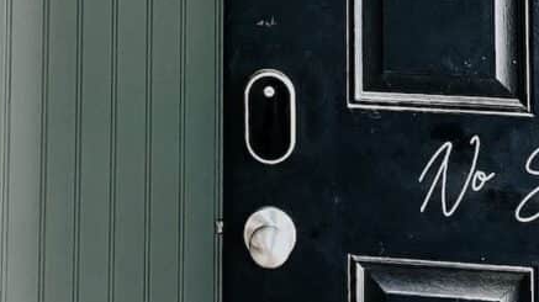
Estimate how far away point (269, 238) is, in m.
1.152
